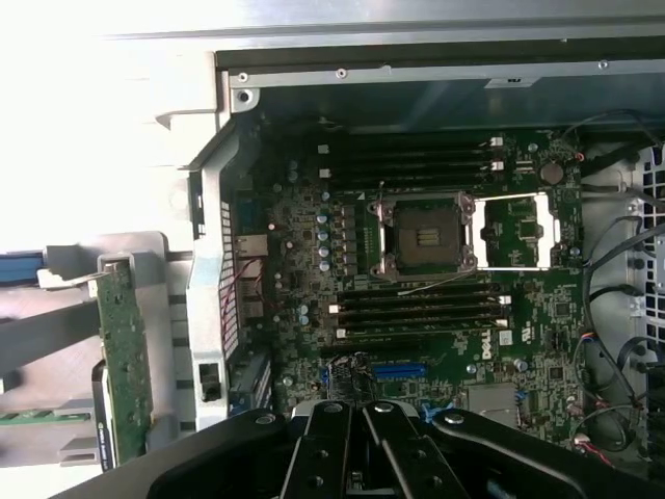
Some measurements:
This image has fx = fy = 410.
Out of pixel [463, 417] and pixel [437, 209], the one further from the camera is pixel [437, 209].
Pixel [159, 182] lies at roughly 37.2 centimeters from the camera.
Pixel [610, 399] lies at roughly 37.0 centimeters from the camera.
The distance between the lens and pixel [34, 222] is 37.0 centimeters.
